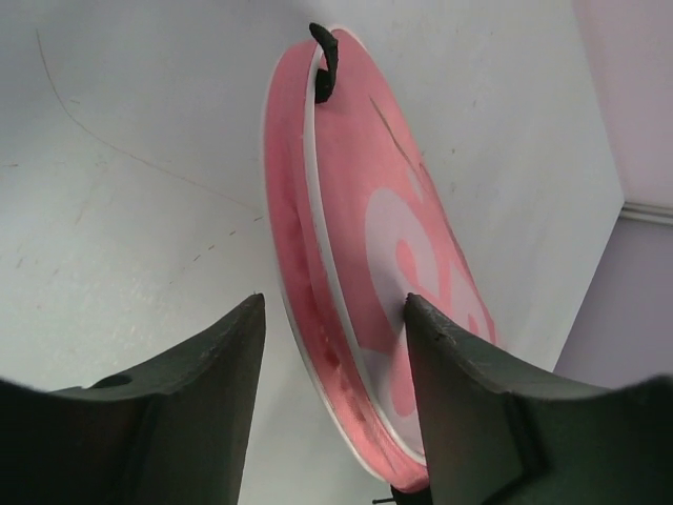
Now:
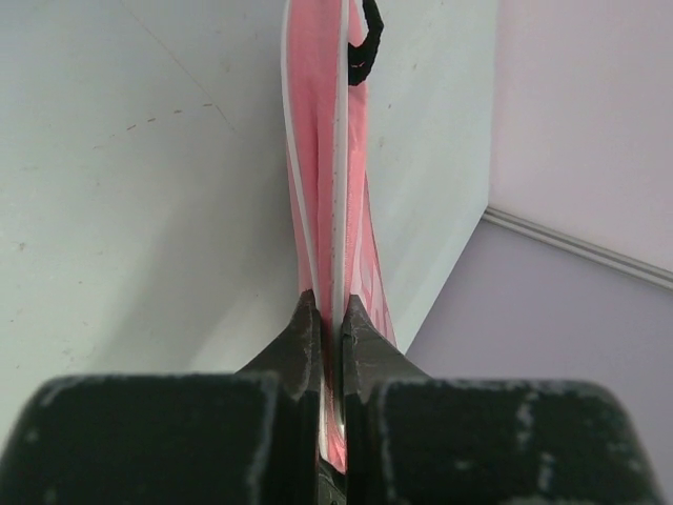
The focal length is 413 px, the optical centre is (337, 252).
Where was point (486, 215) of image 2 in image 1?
[625, 212]
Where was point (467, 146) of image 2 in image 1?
[569, 153]
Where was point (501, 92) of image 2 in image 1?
[600, 83]
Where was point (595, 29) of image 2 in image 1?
out of view
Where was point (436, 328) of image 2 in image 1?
[583, 350]
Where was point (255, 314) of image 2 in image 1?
hidden
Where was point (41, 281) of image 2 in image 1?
hidden
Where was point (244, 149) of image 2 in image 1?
hidden
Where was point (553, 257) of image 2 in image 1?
out of view
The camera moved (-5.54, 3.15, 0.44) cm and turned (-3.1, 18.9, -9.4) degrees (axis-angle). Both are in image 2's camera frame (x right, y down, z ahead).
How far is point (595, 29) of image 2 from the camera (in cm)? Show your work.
In image 1: out of view, so can't triangulate
Estimated depth ≈ 48.2 cm
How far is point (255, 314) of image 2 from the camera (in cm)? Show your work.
In image 1: hidden, so can't triangulate
Estimated depth ≈ 34.3 cm
